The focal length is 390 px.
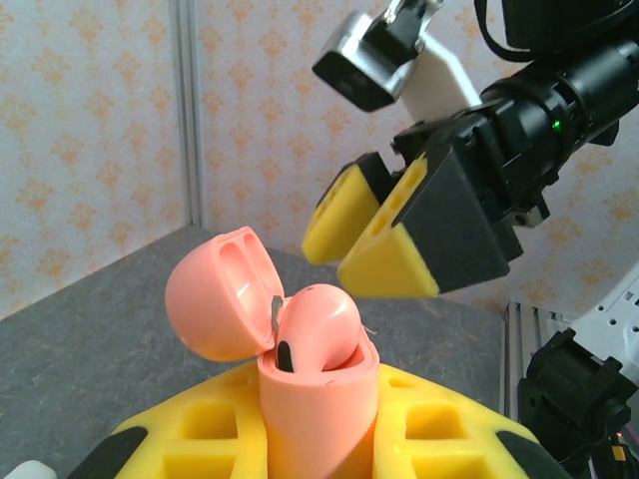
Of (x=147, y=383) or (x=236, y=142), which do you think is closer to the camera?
(x=147, y=383)

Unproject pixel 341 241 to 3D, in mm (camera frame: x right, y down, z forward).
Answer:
(16, 1, 236)

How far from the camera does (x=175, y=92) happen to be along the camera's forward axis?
830mm

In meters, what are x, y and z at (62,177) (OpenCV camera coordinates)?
(-0.424, -0.106, 0.654)

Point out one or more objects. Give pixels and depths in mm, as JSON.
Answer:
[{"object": "hinged lid", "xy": [213, 299], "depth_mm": 59}, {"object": "coral-pink plastic charging case", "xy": [319, 409], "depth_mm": 59}]

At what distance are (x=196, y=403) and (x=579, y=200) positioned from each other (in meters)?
0.724

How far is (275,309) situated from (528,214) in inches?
5.82

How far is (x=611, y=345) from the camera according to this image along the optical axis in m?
0.377

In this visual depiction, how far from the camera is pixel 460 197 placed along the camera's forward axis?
0.152 m

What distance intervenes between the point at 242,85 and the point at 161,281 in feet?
1.385

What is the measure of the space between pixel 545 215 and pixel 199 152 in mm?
827

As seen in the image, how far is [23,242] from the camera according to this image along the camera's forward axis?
621 mm

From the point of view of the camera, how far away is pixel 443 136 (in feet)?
0.541

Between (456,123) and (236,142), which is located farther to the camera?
(236,142)

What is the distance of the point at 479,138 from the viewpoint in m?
0.159

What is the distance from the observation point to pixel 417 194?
0.149 metres

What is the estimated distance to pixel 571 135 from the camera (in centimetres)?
19.8

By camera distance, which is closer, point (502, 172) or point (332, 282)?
point (502, 172)
